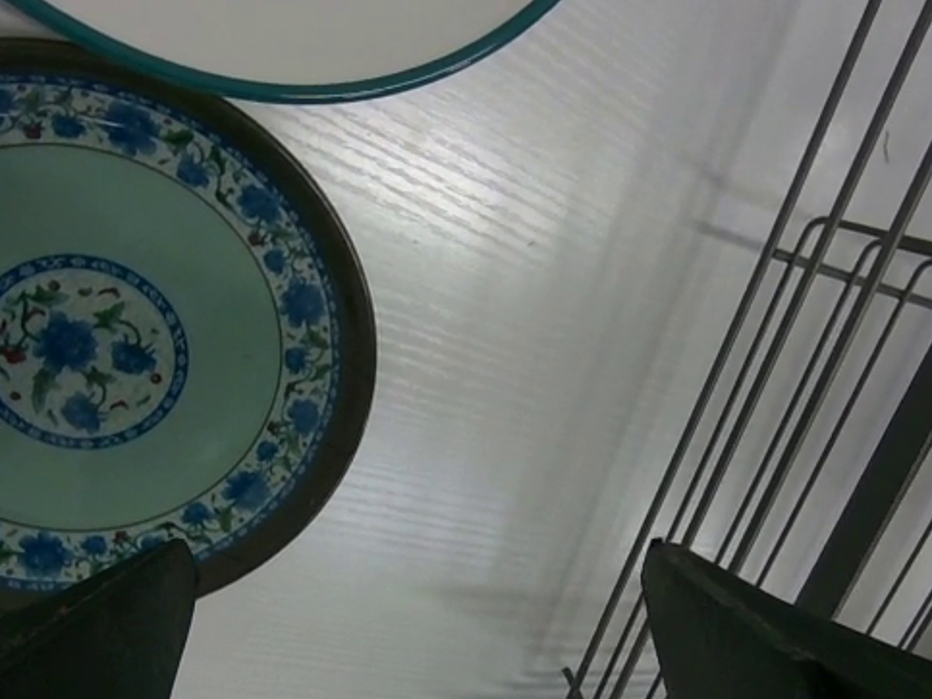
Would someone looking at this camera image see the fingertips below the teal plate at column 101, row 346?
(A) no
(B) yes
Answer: (B) yes
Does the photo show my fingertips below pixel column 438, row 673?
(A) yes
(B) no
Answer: (B) no
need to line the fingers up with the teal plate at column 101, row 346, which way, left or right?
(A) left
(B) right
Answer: (A) left
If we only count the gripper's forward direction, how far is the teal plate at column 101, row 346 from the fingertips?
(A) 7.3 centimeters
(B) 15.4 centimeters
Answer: (A) 7.3 centimeters
